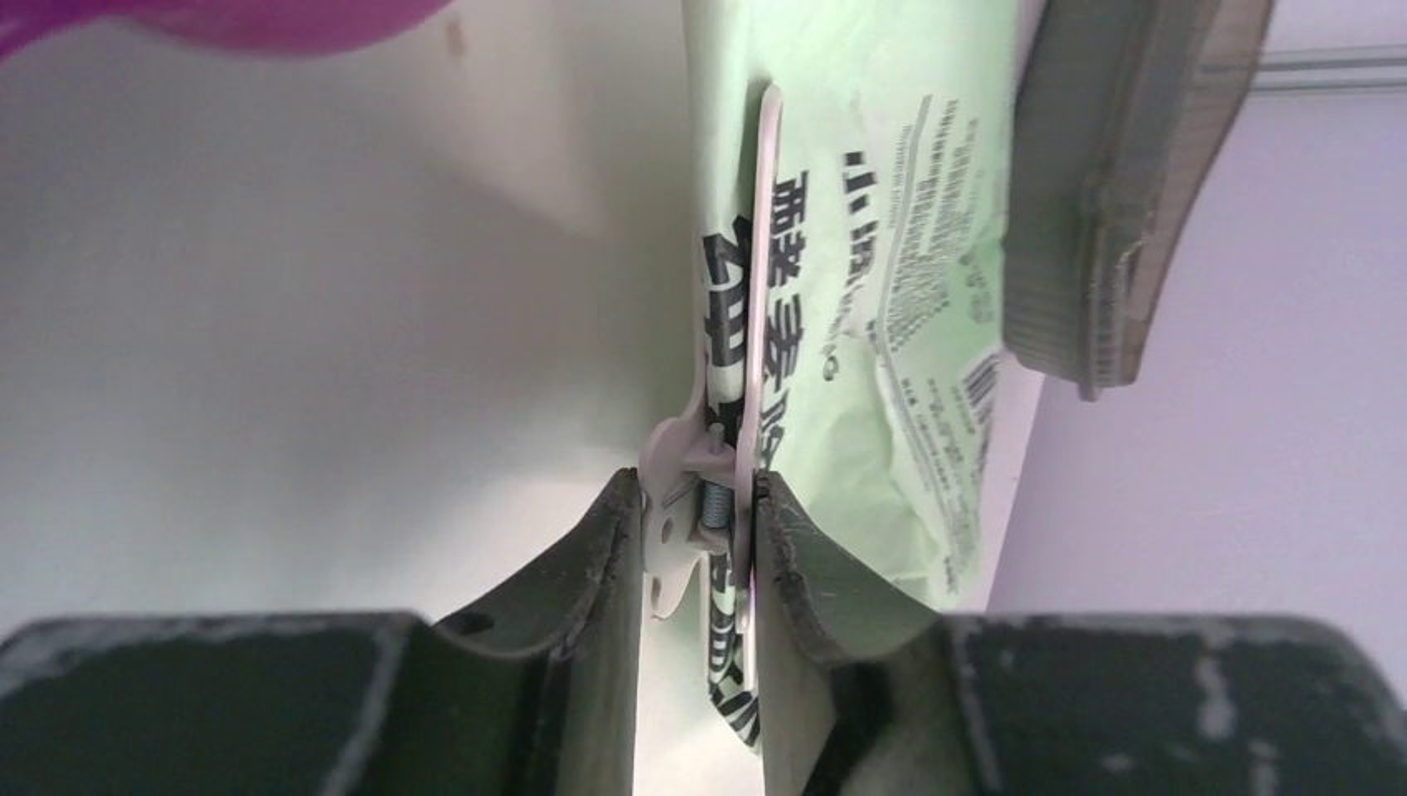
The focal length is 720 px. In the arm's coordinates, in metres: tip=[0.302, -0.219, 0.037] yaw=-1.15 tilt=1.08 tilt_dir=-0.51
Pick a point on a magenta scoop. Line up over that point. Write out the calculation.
Magenta scoop: pixel (339, 33)
Going straight down, the gripper lands at: (587, 453)
Error right in the picture ≈ -0.066 m
Error up in the picture ≈ 0.077 m
Picture right, in the arm's axes = (cos(yaw), sin(yaw)) = (cos(-1.15), sin(-1.15)) = (0.408, -0.913)
Picture up, in the arm's axes = (-sin(yaw), cos(yaw)) = (0.913, 0.408)
Move = error right · picture right + error up · picture up = -0.066 · (0.408, -0.913) + 0.077 · (0.913, 0.408) = (0.043, 0.092) m
Target = tip + move = (0.302, -0.219) + (0.043, 0.092) = (0.345, -0.127) m
Distance to move = √(0.043² + 0.092²) = 0.102 m
Lined up before moving (within 0.02 m)? 0.102 ≥ 0.02, so no
